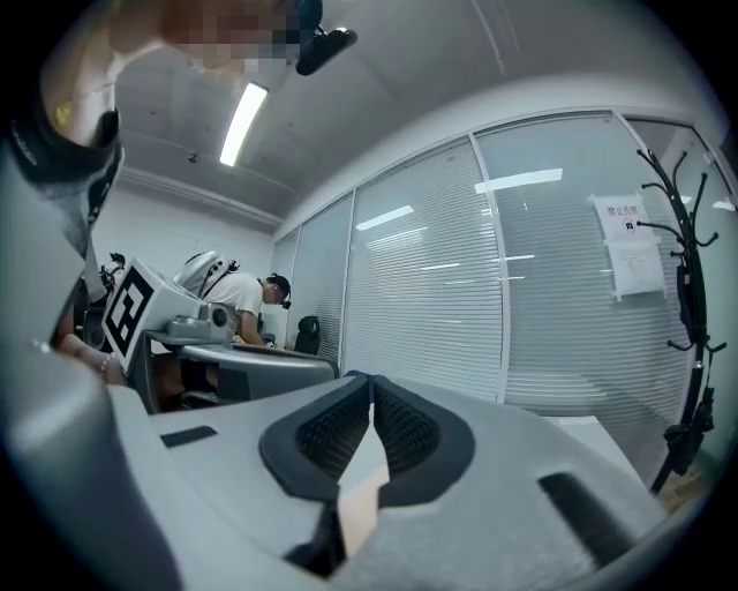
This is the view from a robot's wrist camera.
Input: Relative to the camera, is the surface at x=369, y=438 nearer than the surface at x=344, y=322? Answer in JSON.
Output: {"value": true}
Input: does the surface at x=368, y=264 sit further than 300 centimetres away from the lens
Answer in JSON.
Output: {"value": false}
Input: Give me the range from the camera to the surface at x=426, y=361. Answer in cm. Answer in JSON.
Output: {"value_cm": 86.9}
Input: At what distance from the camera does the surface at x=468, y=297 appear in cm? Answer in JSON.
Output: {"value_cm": 79.0}
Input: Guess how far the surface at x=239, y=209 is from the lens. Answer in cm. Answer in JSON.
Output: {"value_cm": 225.2}
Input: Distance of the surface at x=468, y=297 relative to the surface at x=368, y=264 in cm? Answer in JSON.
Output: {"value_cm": 72.7}
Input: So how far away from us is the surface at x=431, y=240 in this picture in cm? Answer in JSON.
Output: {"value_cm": 96.7}
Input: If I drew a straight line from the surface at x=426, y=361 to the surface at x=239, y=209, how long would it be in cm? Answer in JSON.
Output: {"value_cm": 325.5}
